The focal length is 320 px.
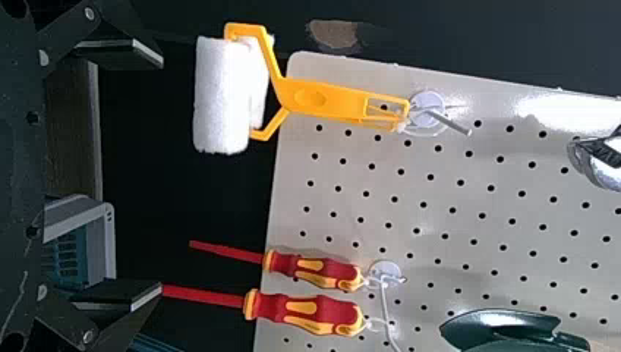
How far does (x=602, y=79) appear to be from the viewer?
0.934 feet

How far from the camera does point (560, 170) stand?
29.5 centimetres

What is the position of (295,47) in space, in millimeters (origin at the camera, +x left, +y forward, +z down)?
(16, 323, -130)

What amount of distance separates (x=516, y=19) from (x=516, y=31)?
0.033 ft

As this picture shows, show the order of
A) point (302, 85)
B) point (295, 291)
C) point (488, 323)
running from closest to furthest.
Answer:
point (302, 85)
point (488, 323)
point (295, 291)

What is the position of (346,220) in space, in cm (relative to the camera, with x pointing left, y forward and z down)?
(-3.8, 33.6, 4.8)

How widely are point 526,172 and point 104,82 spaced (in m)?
0.467

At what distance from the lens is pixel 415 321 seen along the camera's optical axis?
13.94 inches

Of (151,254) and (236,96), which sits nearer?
(236,96)

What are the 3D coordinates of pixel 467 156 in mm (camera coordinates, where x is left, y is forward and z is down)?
(-151, 304, -18)

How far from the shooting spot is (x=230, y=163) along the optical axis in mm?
364

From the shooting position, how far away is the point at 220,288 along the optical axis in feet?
1.345

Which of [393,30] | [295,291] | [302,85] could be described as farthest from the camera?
[295,291]

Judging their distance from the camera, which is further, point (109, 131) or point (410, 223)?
point (109, 131)

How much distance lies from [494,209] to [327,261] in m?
0.174

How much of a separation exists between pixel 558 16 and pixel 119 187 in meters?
0.505

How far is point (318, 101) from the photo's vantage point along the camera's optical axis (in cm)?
22.6

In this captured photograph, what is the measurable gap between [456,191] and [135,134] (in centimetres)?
36.7

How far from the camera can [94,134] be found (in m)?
0.390

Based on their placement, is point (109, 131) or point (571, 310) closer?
point (571, 310)

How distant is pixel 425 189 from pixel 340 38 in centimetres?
17.3

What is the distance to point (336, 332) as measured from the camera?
26.4 cm

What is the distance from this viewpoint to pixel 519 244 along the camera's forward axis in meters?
0.317
